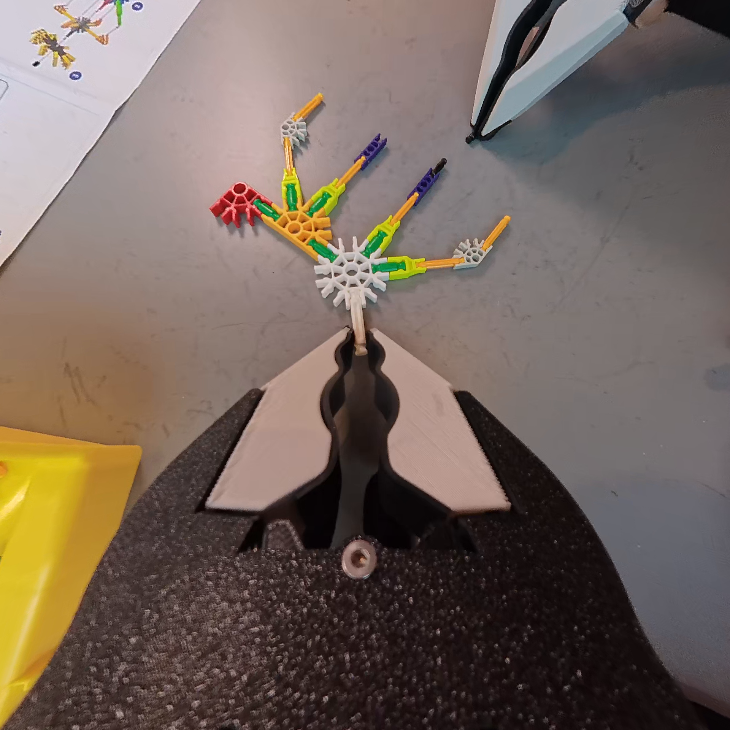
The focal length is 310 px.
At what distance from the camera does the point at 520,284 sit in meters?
0.161

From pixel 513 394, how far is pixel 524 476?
88 millimetres

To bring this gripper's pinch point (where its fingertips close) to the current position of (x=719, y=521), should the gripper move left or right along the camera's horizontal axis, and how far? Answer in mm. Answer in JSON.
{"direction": "right", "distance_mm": 161}

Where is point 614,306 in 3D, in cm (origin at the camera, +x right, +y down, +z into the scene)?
(13.0, -3.1, 15.9)

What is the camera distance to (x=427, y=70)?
0.186 m

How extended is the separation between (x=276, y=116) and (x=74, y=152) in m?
0.115

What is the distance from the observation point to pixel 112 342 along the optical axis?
6.04 inches

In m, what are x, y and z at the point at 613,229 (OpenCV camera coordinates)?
(0.136, -0.074, 0.167)

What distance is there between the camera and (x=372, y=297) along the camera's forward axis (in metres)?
0.156

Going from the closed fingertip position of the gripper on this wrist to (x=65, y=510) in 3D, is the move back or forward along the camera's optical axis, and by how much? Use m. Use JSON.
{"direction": "back", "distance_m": 0.060}

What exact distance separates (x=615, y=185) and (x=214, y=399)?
24.5 cm

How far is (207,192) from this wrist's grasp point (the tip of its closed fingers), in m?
0.120

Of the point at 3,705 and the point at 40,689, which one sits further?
the point at 3,705

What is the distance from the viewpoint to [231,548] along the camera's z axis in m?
0.057

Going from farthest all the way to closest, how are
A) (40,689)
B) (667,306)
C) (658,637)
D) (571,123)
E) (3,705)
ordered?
1. (571,123)
2. (667,306)
3. (658,637)
4. (3,705)
5. (40,689)

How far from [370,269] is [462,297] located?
0.163ft

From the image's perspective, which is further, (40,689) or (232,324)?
(232,324)

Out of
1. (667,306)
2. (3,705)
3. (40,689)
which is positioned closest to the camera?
(40,689)

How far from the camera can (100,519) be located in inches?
4.21

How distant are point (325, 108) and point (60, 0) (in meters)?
0.185

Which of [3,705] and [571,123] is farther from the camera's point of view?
[571,123]

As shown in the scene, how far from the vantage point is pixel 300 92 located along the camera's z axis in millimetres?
183

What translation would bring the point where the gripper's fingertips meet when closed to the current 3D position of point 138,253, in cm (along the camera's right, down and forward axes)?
(-12.0, -4.5, 1.0)

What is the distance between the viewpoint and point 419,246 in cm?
16.5

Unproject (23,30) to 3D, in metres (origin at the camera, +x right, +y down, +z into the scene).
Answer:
(-0.209, -0.204, 0.187)

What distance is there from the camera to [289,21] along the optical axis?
192 millimetres

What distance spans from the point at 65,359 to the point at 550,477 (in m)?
0.209
